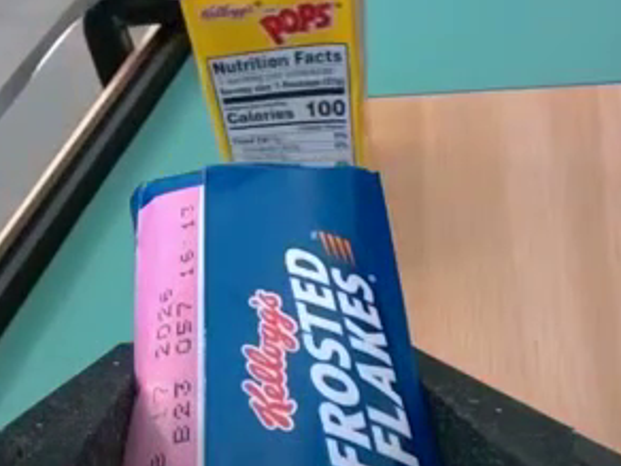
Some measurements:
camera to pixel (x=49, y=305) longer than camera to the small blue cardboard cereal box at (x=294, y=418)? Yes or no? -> Yes
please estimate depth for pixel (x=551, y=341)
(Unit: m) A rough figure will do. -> 0.23m
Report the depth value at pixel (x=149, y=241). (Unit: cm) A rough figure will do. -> 10cm
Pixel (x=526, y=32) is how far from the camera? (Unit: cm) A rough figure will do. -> 39cm
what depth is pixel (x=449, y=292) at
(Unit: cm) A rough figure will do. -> 25cm
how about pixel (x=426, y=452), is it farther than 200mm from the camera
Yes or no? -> No
